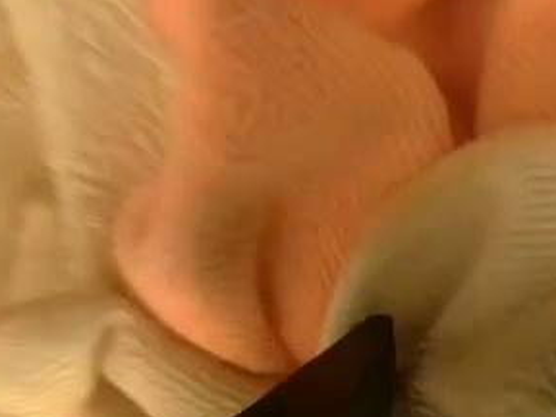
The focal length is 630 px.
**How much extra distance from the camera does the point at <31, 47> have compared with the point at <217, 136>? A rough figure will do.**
The range offset of the point at <31, 47> beyond the point at <217, 136> is 2 cm.

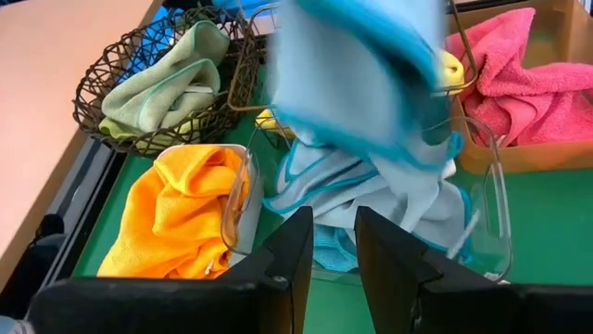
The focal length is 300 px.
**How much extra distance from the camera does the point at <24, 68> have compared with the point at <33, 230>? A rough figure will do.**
The range offset of the point at <24, 68> beyond the point at <33, 230> is 30 cm.

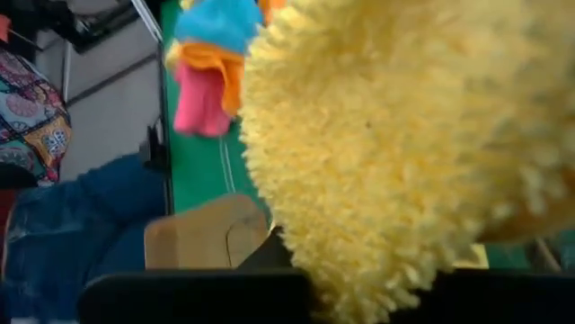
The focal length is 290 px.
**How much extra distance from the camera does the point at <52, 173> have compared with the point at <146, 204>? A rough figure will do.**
The range offset of the point at <52, 173> beyond the point at <146, 204> is 143 cm.

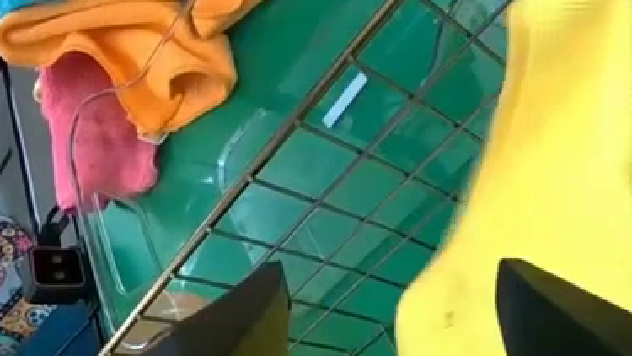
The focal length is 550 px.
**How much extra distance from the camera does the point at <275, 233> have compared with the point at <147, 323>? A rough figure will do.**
The range offset of the point at <275, 233> beyond the point at <147, 323> is 12 cm.

